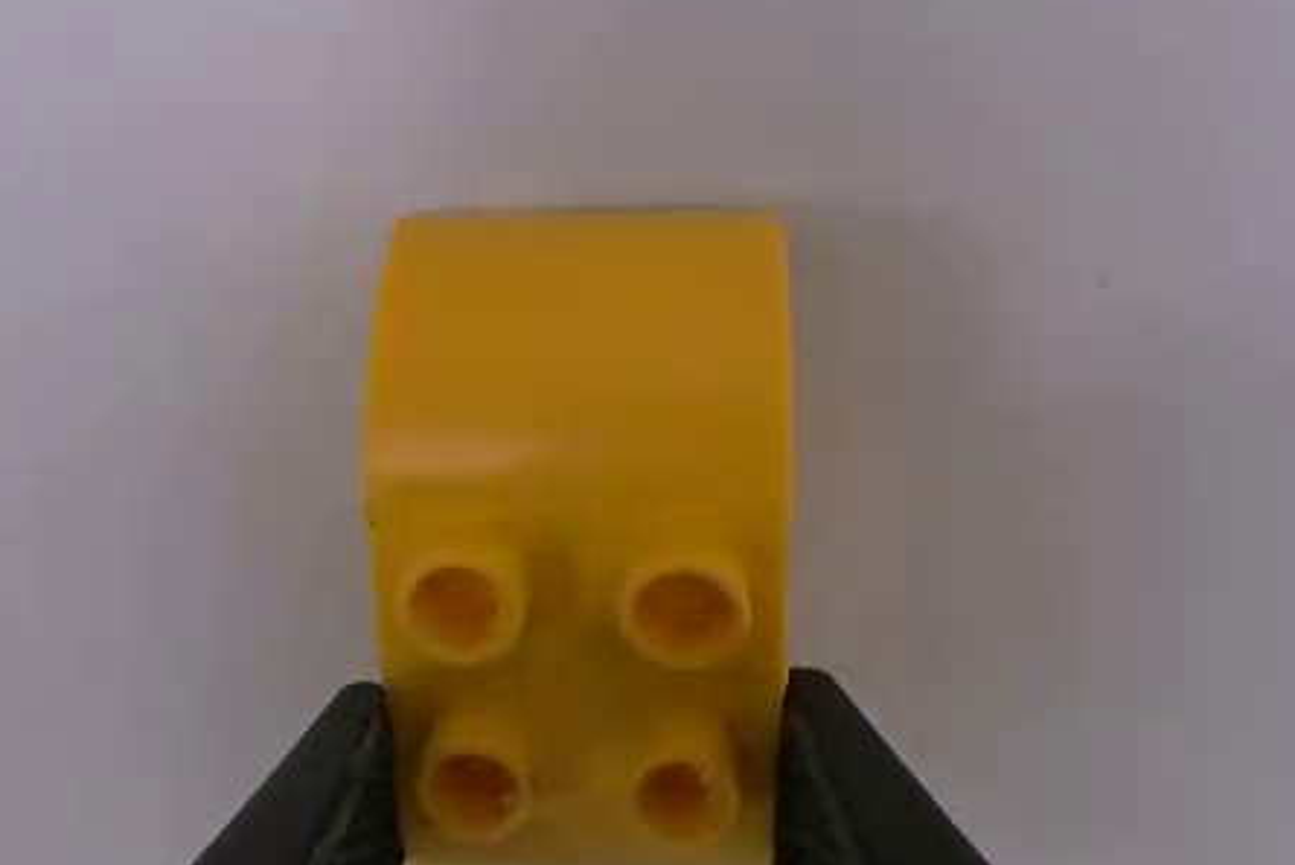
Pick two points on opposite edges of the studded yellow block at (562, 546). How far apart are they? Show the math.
Actual span ≈ 3.0 cm
Opposite edges: (373, 546), (784, 546)
Apparent span = 784 - 373 = 411 px
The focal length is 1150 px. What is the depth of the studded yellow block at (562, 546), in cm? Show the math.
Depth = focal length * actual span / apparent span = 1150 * 3.0 / 411 = 8.4 cm
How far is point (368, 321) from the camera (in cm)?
9.8
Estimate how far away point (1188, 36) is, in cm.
9.0
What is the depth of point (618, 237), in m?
0.089
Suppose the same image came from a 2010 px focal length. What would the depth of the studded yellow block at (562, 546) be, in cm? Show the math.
Depth = focal length * actual span / apparent span = 2010 * 3.0 / 411 = 14.7 cm
